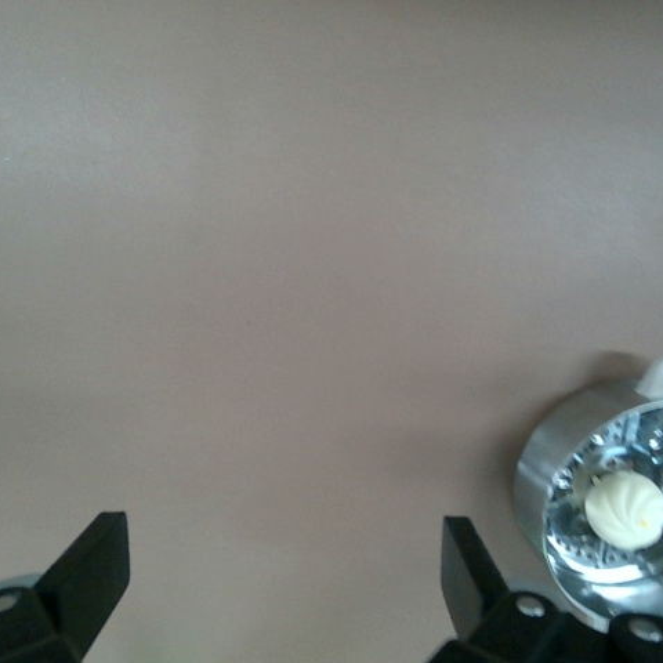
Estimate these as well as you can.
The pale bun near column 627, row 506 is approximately 3.2 in in width.
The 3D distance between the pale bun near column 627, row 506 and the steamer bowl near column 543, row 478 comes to 4.2 in.
